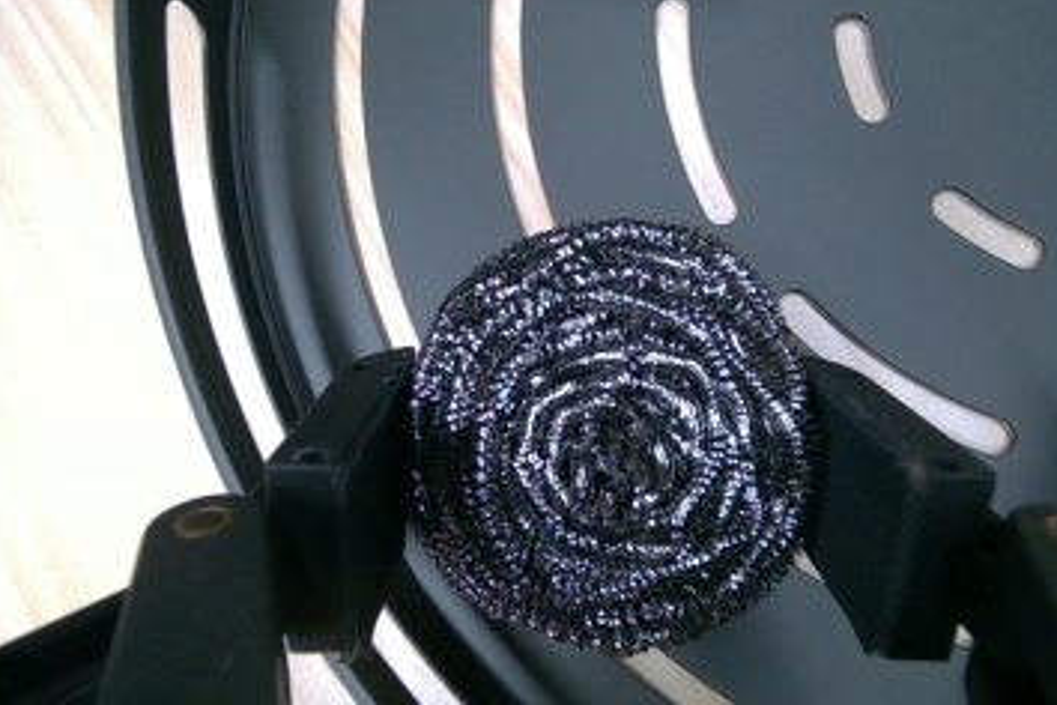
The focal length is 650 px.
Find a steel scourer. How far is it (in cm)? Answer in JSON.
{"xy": [613, 449], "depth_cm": 6.8}
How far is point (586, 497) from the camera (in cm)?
6.7
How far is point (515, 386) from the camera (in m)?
0.070
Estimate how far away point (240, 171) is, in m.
0.162
